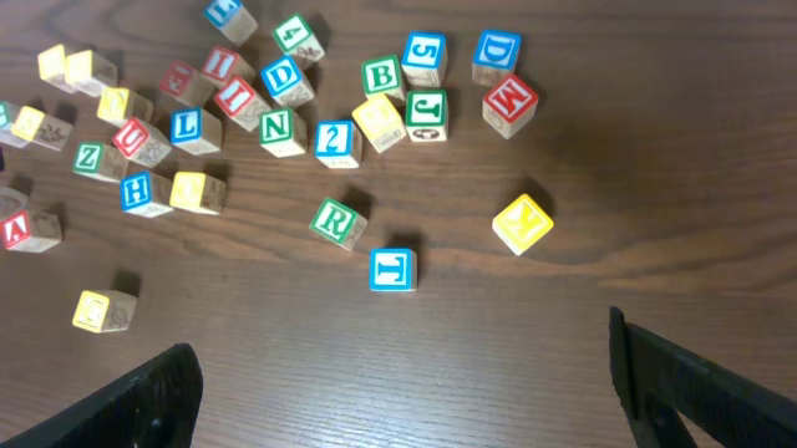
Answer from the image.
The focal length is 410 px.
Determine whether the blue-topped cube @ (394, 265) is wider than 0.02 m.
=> yes
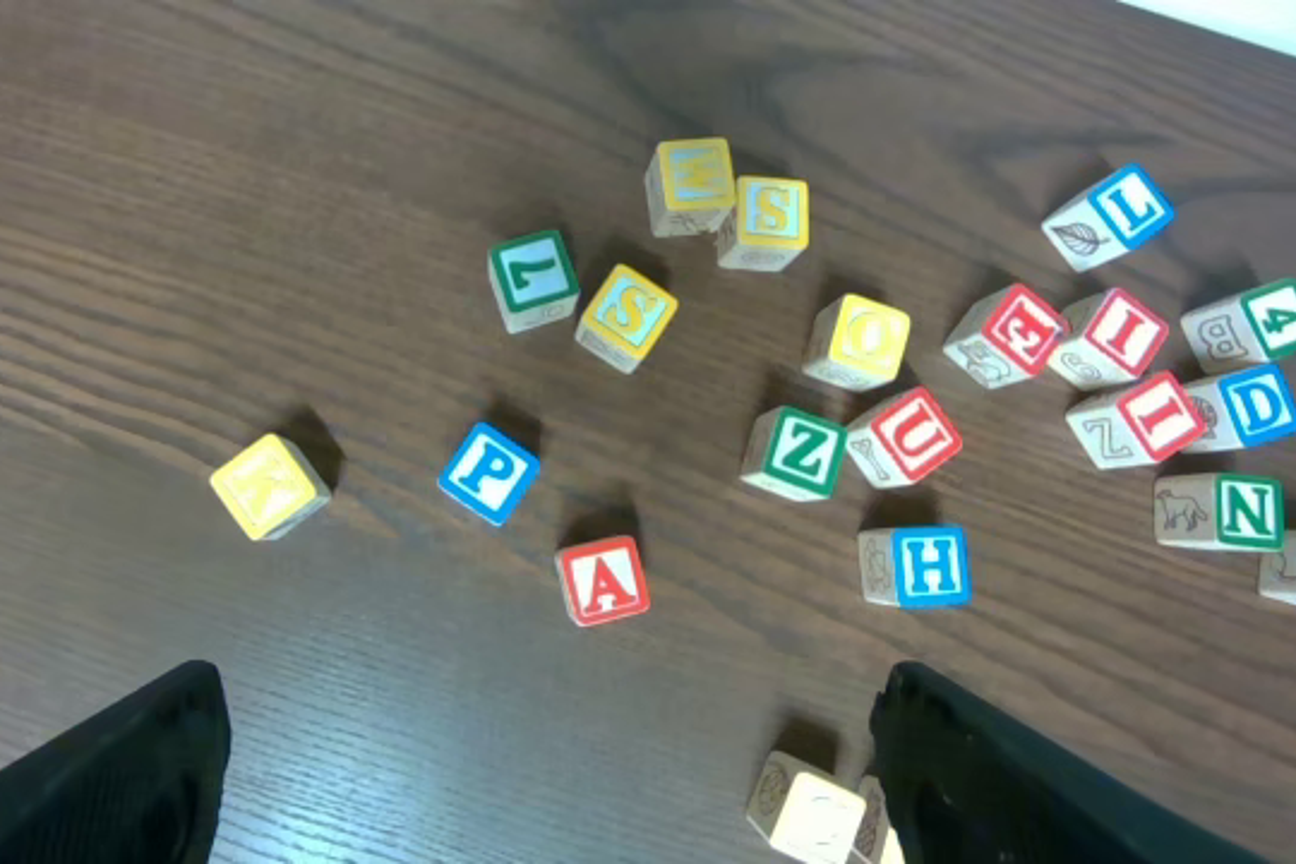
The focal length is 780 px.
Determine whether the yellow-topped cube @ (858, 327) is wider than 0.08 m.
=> no
